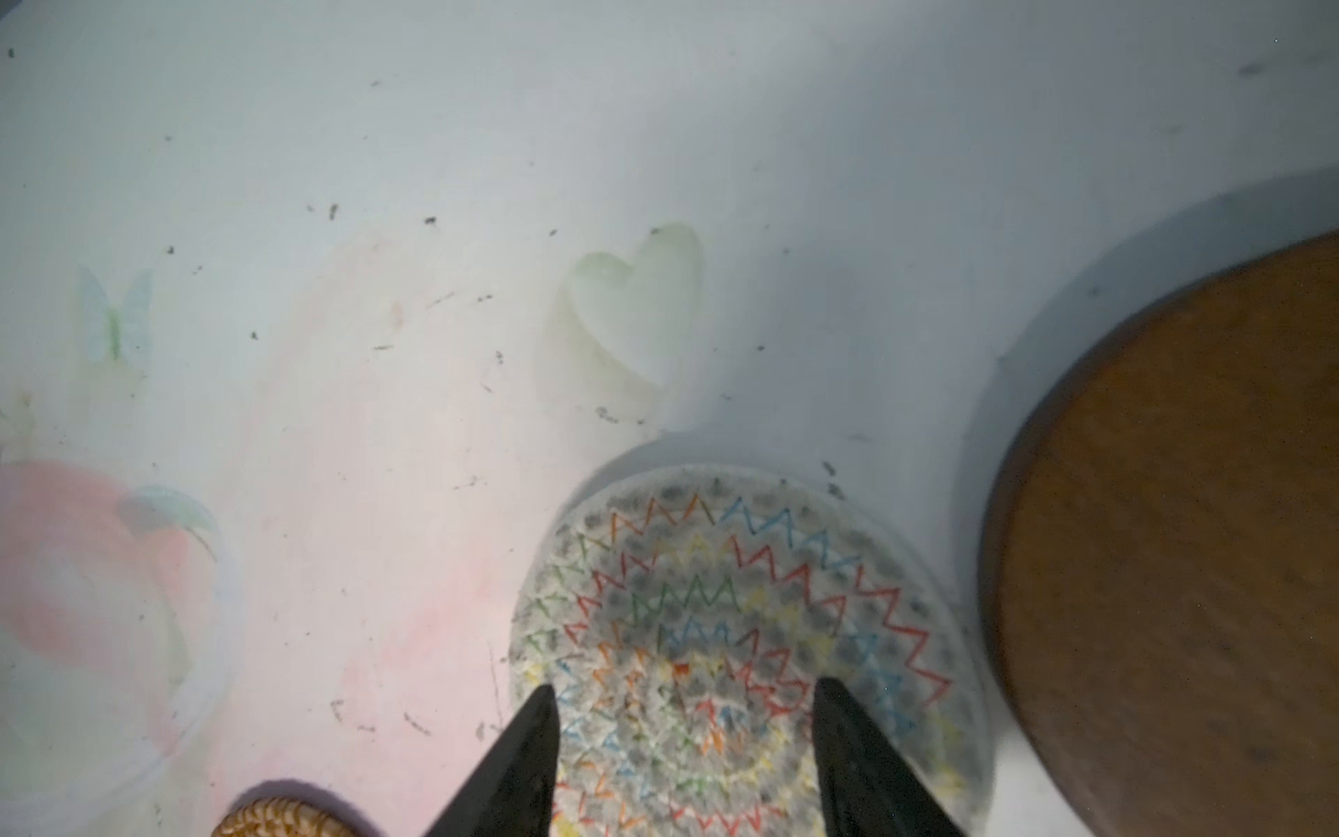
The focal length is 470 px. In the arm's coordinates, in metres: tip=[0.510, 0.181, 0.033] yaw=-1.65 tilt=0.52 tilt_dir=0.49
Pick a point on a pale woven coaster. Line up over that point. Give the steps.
Pale woven coaster: pixel (724, 637)
Going straight down, the gripper lands at: (695, 668)
Gap right in the image ≈ 0.007 m
Gap up in the image ≈ 0.008 m
Image right, in the arm's axes = (cos(yaw), sin(yaw)) = (cos(-1.65), sin(-1.65)) = (-0.079, -0.997)
Image up, in the arm's axes = (-sin(yaw), cos(yaw)) = (0.997, -0.079)
Move = gap right × image right + gap up × image up = 0.007 × (-0.079, -0.997) + 0.008 × (0.997, -0.079) = (0.007, -0.008) m
New position = tip + move = (0.510, 0.181) + (0.007, -0.008) = (0.517, 0.173) m
Distance to move = √(0.007² + (-0.008)²) = 0.011 m
Already lined up (within 0.02 m)? 0.011 < 0.02, so yes
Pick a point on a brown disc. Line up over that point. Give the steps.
Brown disc: pixel (1174, 543)
Going straight down, the gripper lands at: (695, 668)
Gap right in the image ≈ 0.084 m
Gap up in the image ≈ 0.035 m
Image right, in the arm's axes = (cos(yaw), sin(yaw)) = (cos(-1.65), sin(-1.65)) = (-0.079, -0.997)
Image up, in the arm's axes = (-sin(yaw), cos(yaw)) = (0.997, -0.079)
Move = gap right × image right + gap up × image up = 0.084 × (-0.079, -0.997) + 0.035 × (0.997, -0.079) = (0.028, -0.087) m
New position = tip + move = (0.510, 0.181) + (0.028, -0.087) = (0.538, 0.094) m
Distance to move = √(0.028² + (-0.087)²) = 0.091 m
Already lined up (within 0.02 m)? 0.091 ≥ 0.02, so no
